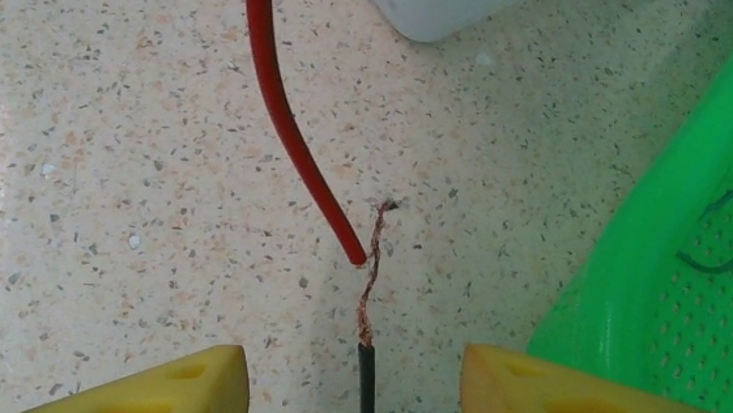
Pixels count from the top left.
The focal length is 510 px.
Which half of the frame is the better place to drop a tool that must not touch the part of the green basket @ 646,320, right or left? left
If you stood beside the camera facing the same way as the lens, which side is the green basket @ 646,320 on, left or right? right
